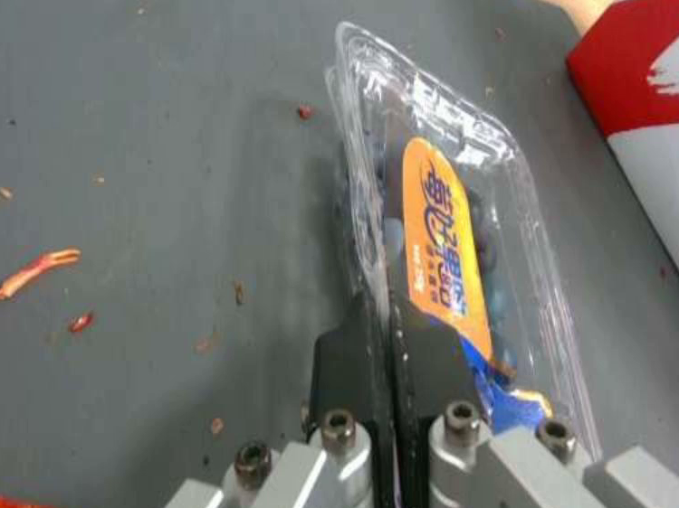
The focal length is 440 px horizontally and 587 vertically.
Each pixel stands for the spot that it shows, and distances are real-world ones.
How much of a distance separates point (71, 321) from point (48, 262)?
1.6 cm

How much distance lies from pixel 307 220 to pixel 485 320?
80 millimetres

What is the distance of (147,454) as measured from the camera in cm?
11.7

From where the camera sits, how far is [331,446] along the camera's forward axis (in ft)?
0.308

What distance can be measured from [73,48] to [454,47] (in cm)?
23.5

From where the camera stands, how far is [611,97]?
1.210ft

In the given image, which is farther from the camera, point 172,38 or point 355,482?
point 172,38

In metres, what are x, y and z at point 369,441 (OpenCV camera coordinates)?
(0.007, 0.032, 0.099)

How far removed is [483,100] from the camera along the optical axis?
297 millimetres

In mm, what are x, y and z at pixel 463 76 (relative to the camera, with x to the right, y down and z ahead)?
(82, -89, 297)

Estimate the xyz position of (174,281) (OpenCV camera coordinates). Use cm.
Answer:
(-5.3, 0.7, 14.2)

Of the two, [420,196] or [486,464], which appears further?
[420,196]

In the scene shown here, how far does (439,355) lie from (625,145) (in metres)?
0.333

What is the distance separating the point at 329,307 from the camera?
0.167 meters

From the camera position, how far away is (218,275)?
0.492 feet

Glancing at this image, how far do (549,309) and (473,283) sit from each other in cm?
8.3

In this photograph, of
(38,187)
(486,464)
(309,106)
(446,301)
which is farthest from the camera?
(309,106)

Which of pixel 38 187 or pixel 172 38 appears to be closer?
pixel 38 187

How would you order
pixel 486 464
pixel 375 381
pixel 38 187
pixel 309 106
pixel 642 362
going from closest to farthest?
1. pixel 486 464
2. pixel 375 381
3. pixel 38 187
4. pixel 309 106
5. pixel 642 362

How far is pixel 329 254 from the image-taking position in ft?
0.585

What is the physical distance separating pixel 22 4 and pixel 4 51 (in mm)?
19

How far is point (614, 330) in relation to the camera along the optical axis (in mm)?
257

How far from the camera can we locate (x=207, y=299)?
145 mm
